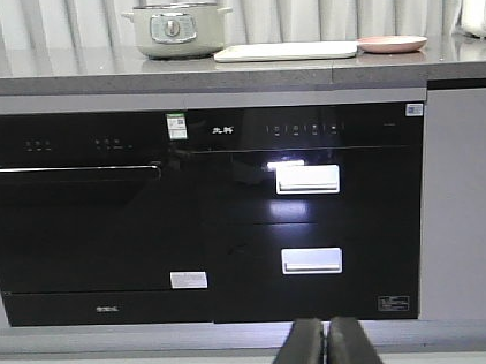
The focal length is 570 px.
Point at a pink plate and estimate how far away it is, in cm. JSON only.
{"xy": [377, 45], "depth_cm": 149.9}
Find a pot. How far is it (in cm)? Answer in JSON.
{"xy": [169, 29], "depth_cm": 150.4}
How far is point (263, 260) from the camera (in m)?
1.56
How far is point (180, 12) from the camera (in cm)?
150.3
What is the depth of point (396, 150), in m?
1.43
